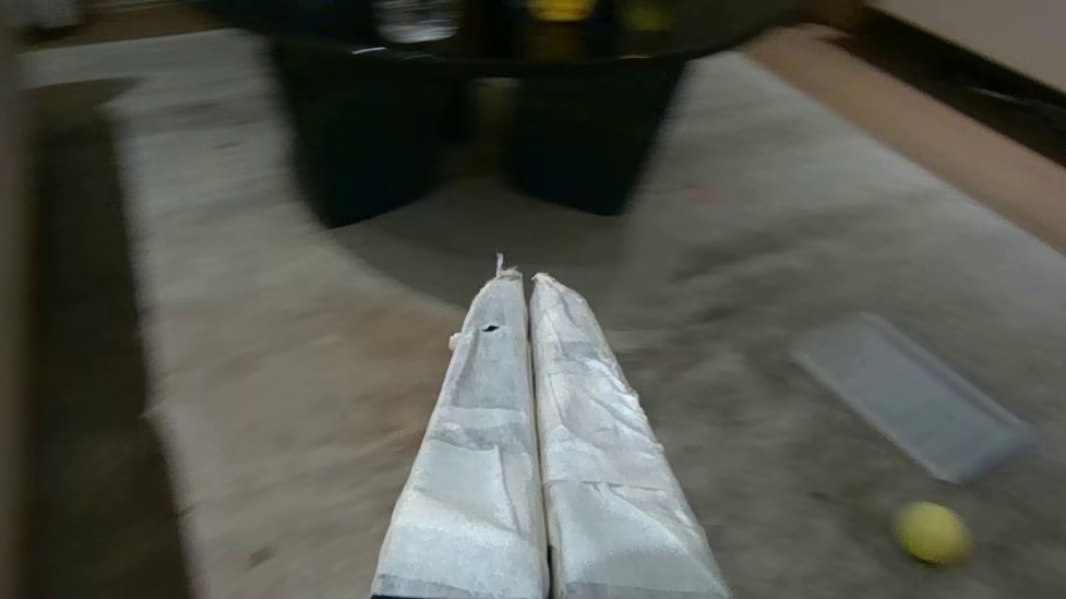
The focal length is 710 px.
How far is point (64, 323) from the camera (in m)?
1.036
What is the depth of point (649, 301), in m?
1.122
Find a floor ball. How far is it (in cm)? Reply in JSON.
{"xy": [931, 534], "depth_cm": 78.5}
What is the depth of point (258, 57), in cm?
168.6
